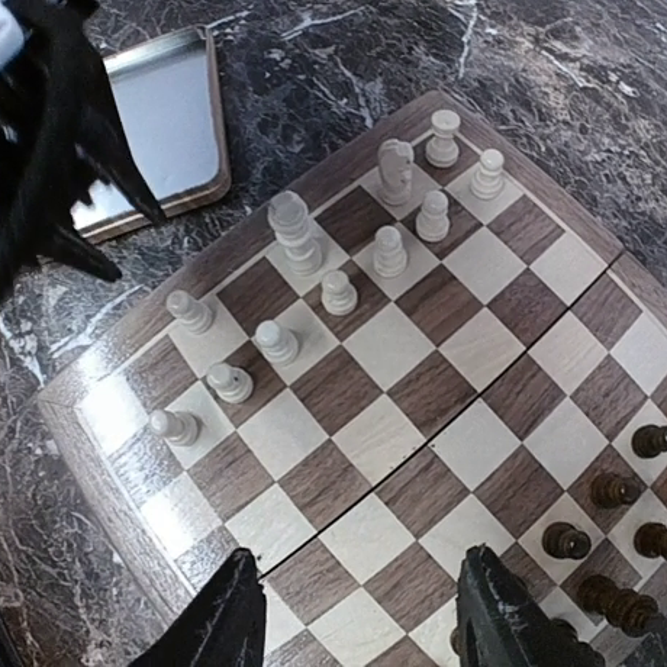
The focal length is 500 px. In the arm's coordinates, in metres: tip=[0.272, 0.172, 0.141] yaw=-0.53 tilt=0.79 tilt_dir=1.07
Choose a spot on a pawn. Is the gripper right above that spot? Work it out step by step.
Pawn: at (390, 257)
Going straight down, the gripper lands at: (369, 531)
Gap right in the picture ≈ 0.011 m
Gap up in the picture ≈ 0.118 m
Picture right, in the arm's axes = (cos(yaw), sin(yaw)) = (cos(-0.53), sin(-0.53)) = (0.863, -0.506)
Picture up, in the arm's axes = (-sin(yaw), cos(yaw)) = (0.506, 0.863)
Move = gap right × picture right + gap up × picture up = 0.011 × (0.863, -0.506) + 0.118 × (0.506, 0.863) = (0.069, 0.096) m
Goal = tip + move = (0.272, 0.172) + (0.069, 0.096) = (0.341, 0.268) m
Distance to move = √(0.069² + 0.096²) = 0.118 m
Lined up (within 0.02 m)? 0.118 ≥ 0.02, so no
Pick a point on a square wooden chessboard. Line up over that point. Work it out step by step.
Square wooden chessboard: at (445, 419)
Going straight down, the gripper lands at: (369, 531)
Gap right in the picture ≈ 0.034 m
Gap up in the picture ≈ 0.048 m
Picture right, in the arm's axes = (cos(yaw), sin(yaw)) = (cos(-0.53), sin(-0.53)) = (0.863, -0.506)
Picture up, in the arm's axes = (-sin(yaw), cos(yaw)) = (0.506, 0.863)
Move = gap right × picture right + gap up × picture up = 0.034 × (0.863, -0.506) + 0.048 × (0.506, 0.863) = (0.054, 0.024) m
Goal = tip + move = (0.272, 0.172) + (0.054, 0.024) = (0.326, 0.196) m
Distance to move = √(0.054² + 0.024²) = 0.059 m
Lined up to begin with (within 0.02 m)? 0.059 ≥ 0.02, so no
